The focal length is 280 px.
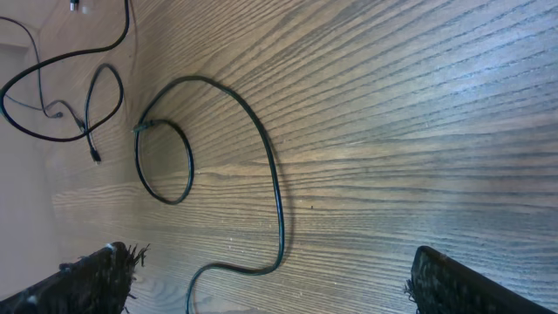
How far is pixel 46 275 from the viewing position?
0.755 m

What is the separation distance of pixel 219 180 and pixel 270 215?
7.9cm

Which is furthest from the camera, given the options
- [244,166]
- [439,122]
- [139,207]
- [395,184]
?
[139,207]

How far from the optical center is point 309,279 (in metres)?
0.262

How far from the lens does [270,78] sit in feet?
0.857

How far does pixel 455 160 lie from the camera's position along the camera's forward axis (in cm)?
18.0

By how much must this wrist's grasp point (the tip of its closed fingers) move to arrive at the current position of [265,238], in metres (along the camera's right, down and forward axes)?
(-0.011, 0.050, 0.195)

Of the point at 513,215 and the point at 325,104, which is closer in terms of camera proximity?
the point at 513,215

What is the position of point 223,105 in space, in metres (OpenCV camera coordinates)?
(-0.057, -0.054, 0.304)

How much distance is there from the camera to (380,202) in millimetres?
214

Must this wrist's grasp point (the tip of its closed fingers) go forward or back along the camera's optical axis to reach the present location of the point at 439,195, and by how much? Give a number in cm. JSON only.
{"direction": "forward", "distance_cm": 9.3}

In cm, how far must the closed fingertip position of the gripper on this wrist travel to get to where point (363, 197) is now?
14.4

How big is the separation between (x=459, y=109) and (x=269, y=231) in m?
0.194

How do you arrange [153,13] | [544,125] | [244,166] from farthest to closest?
1. [153,13]
2. [244,166]
3. [544,125]

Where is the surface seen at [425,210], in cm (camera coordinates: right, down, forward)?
(10.3, 3.8, 19.5)

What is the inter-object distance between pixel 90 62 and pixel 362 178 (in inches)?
20.37

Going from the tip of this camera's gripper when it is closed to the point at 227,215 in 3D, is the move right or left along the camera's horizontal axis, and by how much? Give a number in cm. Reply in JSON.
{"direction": "left", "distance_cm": 5.6}

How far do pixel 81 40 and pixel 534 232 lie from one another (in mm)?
661

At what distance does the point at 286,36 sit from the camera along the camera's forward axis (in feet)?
0.806

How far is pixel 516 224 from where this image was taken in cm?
16.5

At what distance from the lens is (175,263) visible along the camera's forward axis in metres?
0.406

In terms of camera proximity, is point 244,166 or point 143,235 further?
point 143,235

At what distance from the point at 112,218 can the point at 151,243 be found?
0.133 metres

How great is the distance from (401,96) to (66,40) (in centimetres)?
64.3

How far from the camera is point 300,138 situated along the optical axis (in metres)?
0.250

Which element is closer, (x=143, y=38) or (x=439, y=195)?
(x=439, y=195)

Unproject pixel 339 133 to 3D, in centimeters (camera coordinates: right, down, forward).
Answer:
(5.0, -1.8, 22.7)
